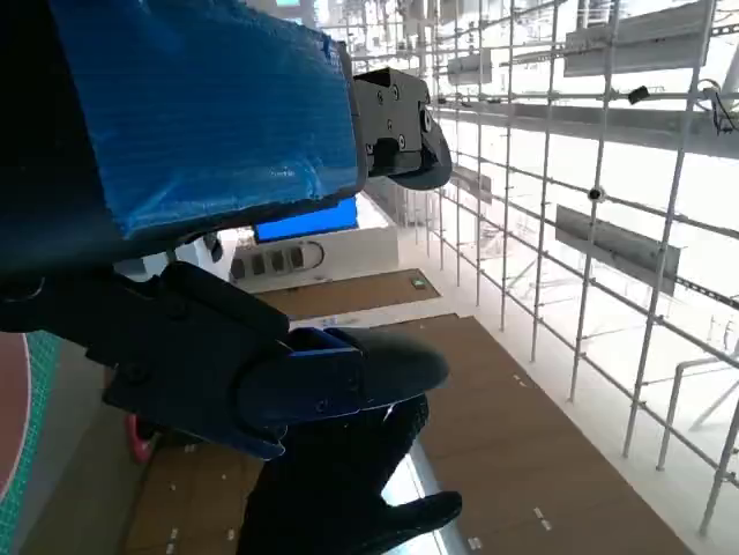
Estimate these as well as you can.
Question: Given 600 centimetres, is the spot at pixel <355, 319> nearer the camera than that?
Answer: yes

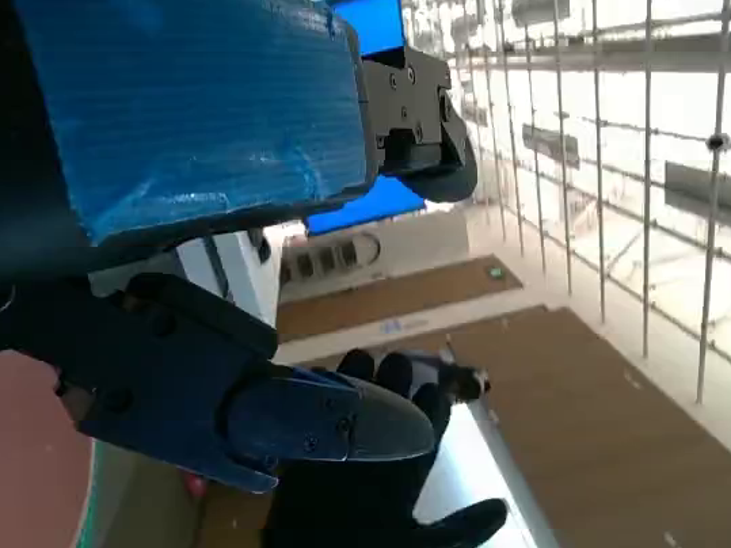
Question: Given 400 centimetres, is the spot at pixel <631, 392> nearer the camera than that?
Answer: yes

